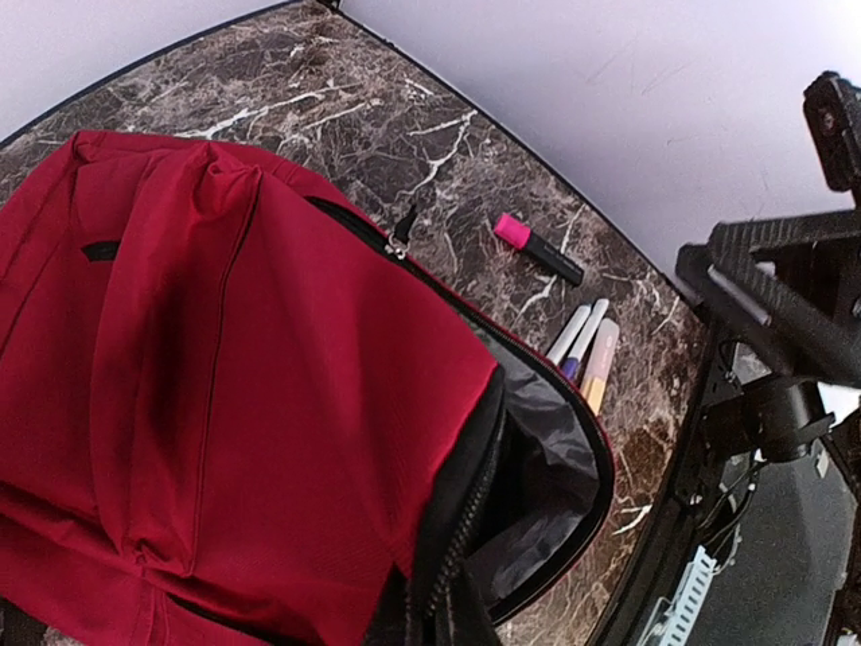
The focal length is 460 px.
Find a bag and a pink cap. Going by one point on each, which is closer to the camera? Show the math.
Bag: at (213, 474), depth ≈ 21.7 cm
Pink cap: at (509, 228), depth ≈ 43.8 cm
Comparison: 21.7 < 43.8
Closer: bag
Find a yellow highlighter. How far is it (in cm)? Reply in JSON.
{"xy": [599, 364], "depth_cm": 41.2}
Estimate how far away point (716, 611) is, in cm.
35.9
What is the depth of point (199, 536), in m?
0.213
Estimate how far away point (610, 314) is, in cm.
46.1
